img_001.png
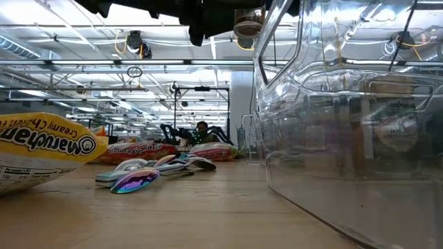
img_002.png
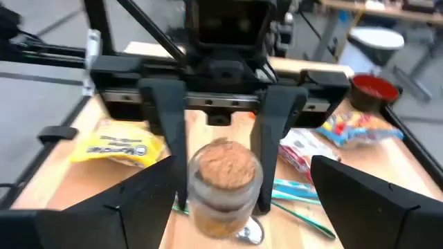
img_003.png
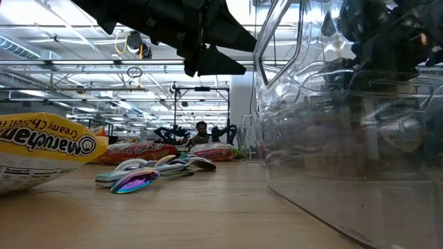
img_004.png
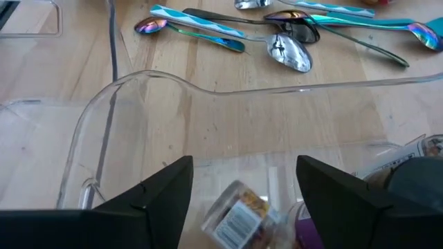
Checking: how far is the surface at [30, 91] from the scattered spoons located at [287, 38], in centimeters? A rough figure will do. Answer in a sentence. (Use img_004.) The straight-line distance between the surface at [30, 91] and the scattered spoons located at [287, 38] is 28 cm.
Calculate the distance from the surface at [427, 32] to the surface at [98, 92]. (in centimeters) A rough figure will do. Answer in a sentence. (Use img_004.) The real-world distance between the surface at [427, 32] and the surface at [98, 92] is approximately 38 cm.
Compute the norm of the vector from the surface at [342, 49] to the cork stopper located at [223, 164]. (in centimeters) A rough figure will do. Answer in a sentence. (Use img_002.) The actual distance between the surface at [342, 49] and the cork stopper located at [223, 164] is close to 230 cm.
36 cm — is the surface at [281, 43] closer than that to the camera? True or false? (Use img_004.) True.
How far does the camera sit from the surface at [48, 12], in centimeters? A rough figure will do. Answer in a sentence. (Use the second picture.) The surface at [48, 12] appears at a camera distance of 274 cm.
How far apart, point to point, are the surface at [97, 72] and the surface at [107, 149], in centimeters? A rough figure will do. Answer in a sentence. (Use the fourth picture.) The distance of the surface at [97, 72] from the surface at [107, 149] is about 9 cm.
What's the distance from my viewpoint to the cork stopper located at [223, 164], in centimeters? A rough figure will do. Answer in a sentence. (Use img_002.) From the lens, the cork stopper located at [223, 164] is about 12 cm away.
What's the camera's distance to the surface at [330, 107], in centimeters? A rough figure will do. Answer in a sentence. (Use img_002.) The z-distance from the camera to the surface at [330, 107] is 18 cm.
